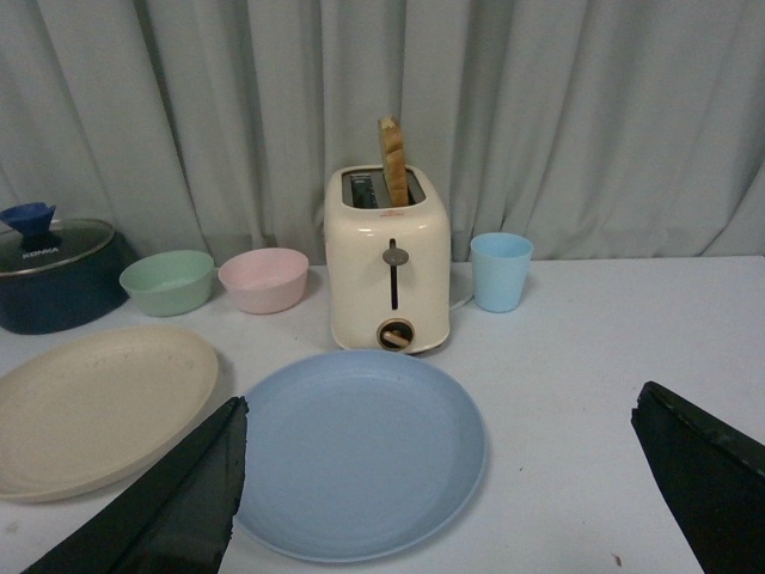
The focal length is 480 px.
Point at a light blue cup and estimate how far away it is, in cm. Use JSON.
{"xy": [497, 281], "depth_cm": 58.8}
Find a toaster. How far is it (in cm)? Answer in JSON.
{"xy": [389, 254], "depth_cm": 44.9}
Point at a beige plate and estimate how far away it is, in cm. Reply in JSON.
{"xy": [93, 409], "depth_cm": 46.7}
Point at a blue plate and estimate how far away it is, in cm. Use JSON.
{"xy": [367, 439], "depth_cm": 42.4}
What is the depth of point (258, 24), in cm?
53.1
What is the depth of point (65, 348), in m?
0.525
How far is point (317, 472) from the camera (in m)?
0.395
